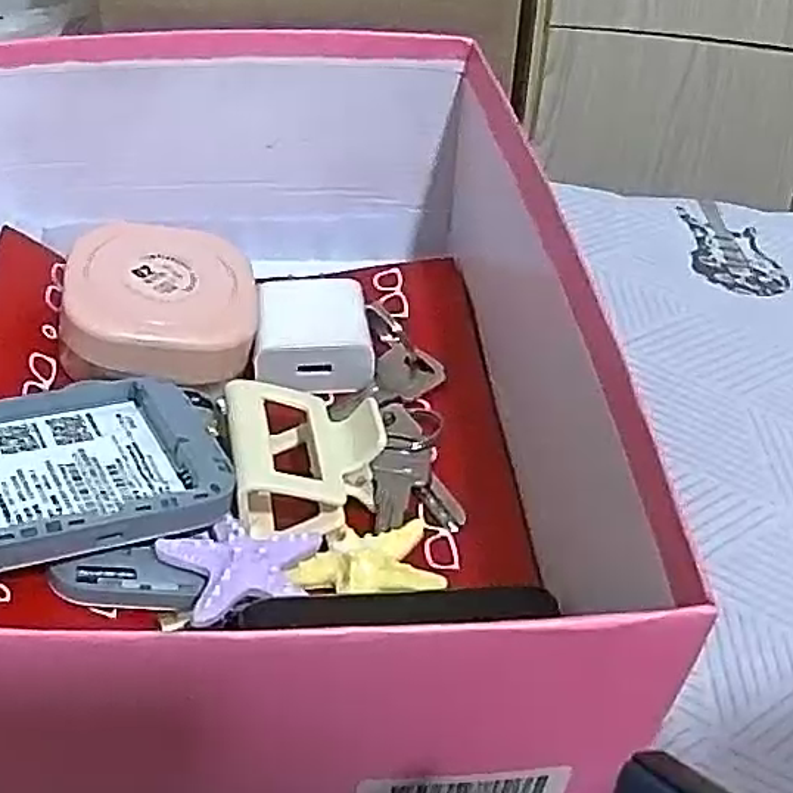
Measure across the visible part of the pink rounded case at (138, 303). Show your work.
Actual size ≈ 7.4 cm
Endpoints: (62, 297), (259, 313)
Size in the image = sqrt((259 - 62)^2 + (313 - 297)^2) = 198 px
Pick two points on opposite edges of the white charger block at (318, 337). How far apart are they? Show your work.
Actual size ≈ 4.3 cm
Endpoints: (257, 337), (372, 337)
Size in the image = 372 - 257 = 115 px
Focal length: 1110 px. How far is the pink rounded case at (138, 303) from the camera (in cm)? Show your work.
Depth = focal length * actual size / size in the image = 1110 * 7.4 / 198 = 41.5 cm
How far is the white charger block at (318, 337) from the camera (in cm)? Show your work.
Depth = focal length * actual size / size in the image = 1110 * 4.3 / 115 = 41.5 cm
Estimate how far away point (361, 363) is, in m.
0.408
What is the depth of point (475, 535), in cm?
35.8
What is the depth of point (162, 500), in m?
0.328
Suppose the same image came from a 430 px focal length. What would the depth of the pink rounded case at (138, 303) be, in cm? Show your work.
Depth = focal length * actual size / size in the image = 430 * 7.4 / 198 = 16.1 cm
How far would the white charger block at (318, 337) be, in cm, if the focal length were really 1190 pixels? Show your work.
Depth = focal length * actual size / size in the image = 1190 * 4.3 / 115 = 44.5 cm
